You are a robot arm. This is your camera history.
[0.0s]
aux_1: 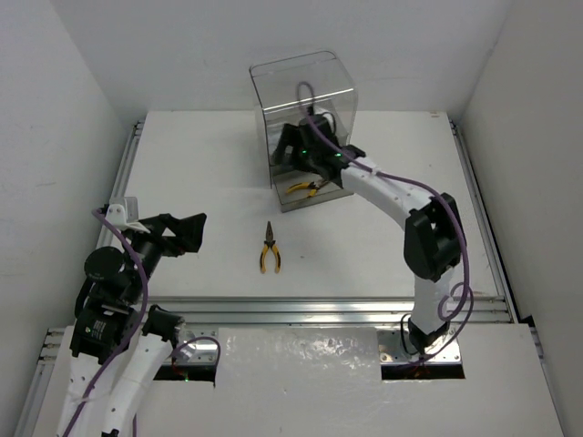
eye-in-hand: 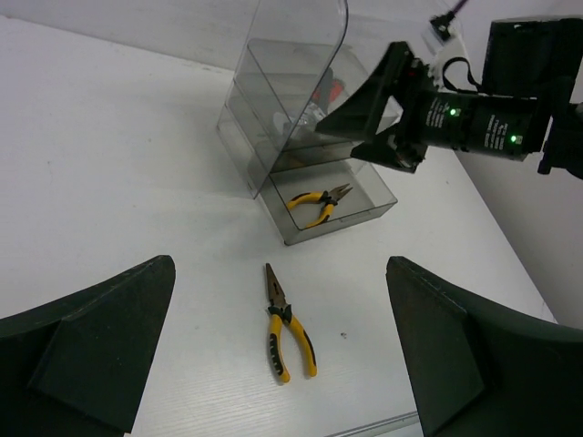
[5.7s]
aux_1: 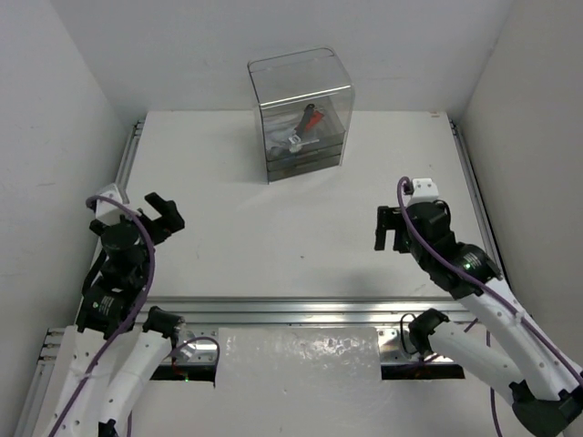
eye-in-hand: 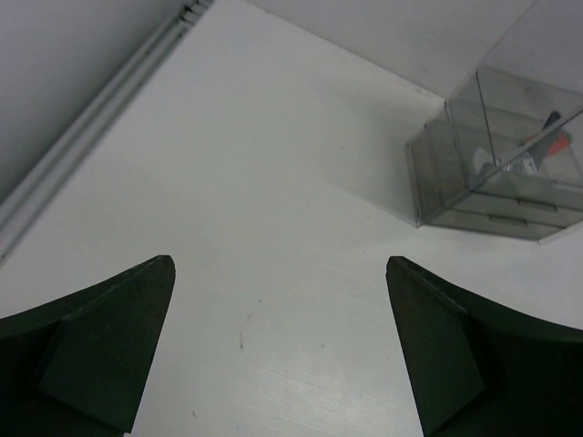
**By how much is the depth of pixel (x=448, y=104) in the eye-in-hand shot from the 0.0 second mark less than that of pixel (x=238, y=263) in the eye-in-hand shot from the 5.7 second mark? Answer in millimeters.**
88

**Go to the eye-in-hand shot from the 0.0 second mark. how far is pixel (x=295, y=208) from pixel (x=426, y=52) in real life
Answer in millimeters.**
307

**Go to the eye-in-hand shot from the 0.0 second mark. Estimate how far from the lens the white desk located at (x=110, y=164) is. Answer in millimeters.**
499

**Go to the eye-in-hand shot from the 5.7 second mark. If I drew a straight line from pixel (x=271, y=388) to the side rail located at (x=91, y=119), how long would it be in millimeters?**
411

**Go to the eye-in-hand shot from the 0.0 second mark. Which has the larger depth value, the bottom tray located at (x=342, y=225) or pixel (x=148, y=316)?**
bottom tray located at (x=342, y=225)

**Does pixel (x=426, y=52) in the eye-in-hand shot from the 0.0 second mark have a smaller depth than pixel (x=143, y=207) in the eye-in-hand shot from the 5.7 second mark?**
yes

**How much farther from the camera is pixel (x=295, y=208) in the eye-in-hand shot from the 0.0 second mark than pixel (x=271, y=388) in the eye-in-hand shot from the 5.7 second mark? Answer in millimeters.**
219

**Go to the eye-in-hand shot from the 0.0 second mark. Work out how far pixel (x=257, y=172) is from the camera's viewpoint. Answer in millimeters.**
545

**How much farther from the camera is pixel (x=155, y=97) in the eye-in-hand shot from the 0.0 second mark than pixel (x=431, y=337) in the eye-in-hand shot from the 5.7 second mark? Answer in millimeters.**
506

